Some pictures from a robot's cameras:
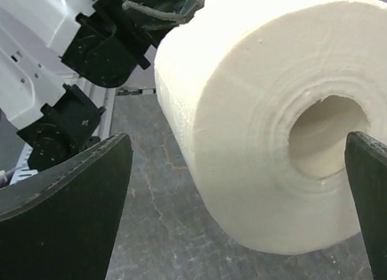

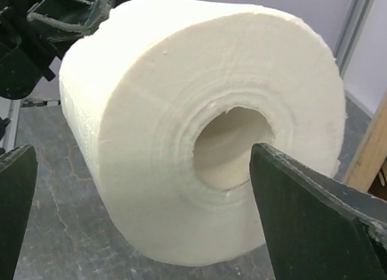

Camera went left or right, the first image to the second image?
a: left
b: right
b: right
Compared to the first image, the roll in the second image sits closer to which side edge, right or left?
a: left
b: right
a: left
